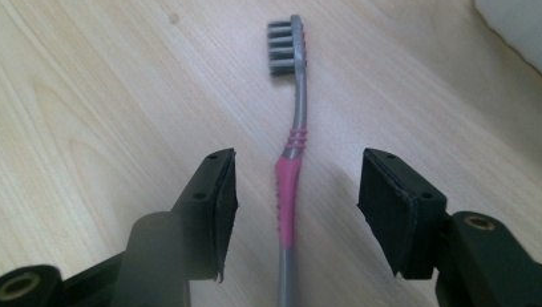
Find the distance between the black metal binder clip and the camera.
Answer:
Not in view
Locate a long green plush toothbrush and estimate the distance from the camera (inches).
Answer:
Not in view
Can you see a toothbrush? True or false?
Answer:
True
